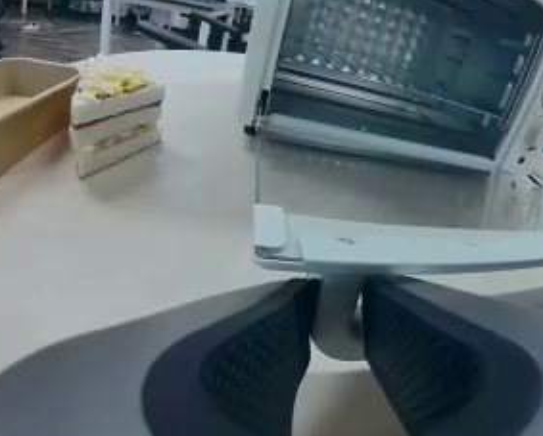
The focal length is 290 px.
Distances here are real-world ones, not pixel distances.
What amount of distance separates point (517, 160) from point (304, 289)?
1.263ft

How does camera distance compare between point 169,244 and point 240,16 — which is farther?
point 240,16

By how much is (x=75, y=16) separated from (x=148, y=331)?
5.438 metres

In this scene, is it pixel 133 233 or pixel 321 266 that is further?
pixel 133 233

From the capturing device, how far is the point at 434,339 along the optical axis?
75 millimetres

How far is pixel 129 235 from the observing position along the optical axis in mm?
179

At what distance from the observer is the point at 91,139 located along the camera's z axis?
19.3 cm

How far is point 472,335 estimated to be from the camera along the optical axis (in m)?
0.065

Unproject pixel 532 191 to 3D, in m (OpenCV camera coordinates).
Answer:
(0.399, -0.018, 0.342)

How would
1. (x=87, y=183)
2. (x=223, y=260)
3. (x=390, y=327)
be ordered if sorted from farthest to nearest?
(x=87, y=183) > (x=223, y=260) > (x=390, y=327)

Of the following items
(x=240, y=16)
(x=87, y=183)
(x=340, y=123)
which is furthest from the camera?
(x=240, y=16)

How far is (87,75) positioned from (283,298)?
20.2 cm

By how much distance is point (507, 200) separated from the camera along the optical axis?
0.995ft

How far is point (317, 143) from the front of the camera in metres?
0.310

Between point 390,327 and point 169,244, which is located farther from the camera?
point 169,244

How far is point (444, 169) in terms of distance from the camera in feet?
1.099

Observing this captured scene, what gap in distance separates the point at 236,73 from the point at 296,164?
0.323 m

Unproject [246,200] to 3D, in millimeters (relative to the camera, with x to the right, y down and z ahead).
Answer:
(-19, -13, 226)

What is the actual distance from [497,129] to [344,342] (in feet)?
1.187

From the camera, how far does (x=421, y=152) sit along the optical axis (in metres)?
0.300

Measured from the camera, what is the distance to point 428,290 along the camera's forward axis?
0.297ft

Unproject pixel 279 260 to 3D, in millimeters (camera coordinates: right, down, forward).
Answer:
(2, 14, 98)

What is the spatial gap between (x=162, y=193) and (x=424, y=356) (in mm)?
193
